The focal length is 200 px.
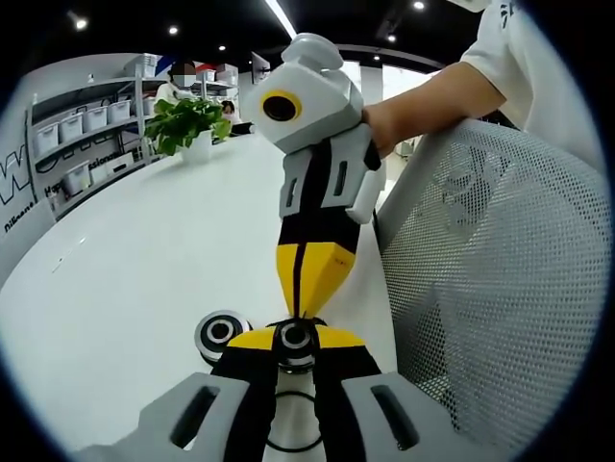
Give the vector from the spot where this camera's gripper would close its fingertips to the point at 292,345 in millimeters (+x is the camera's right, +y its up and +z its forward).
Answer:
(-10, -11, 0)

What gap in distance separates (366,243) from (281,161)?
18.74 inches

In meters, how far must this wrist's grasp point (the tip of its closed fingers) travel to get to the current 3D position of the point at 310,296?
0.021

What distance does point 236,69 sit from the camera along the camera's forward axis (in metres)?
3.629

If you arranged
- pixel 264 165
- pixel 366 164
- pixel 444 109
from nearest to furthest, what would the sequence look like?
pixel 366 164 < pixel 444 109 < pixel 264 165

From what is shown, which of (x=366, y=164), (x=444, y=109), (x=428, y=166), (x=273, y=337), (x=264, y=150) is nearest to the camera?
(x=273, y=337)

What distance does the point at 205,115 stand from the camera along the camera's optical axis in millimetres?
600

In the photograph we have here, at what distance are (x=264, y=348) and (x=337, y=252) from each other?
69 millimetres

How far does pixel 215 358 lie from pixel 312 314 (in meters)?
0.072

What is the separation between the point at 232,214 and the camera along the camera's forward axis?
312 mm

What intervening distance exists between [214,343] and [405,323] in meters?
0.165

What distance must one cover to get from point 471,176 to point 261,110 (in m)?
0.208

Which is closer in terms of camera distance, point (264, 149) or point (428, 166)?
point (428, 166)

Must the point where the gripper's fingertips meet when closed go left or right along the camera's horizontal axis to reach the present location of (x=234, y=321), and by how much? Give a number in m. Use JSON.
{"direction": "left", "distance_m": 0.052}

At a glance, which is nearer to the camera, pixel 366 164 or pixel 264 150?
pixel 366 164

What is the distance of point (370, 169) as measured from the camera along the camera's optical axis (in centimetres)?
12.0

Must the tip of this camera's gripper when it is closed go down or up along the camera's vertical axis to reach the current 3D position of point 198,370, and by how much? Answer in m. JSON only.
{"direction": "down", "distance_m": 0.039}

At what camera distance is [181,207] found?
0.347 metres

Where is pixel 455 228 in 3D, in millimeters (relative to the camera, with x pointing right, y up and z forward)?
(151, 6, 162)

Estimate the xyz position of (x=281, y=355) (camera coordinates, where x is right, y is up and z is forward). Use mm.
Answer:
(-14, -75, 111)

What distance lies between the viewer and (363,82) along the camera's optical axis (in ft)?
14.101

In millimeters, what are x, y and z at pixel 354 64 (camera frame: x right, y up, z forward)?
(1413, 4713, 4065)

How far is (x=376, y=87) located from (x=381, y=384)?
6.289 m

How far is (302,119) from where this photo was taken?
0.124 metres

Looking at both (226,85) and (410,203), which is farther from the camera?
(226,85)

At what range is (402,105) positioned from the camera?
17.7 cm

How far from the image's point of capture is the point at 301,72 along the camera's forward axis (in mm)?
96
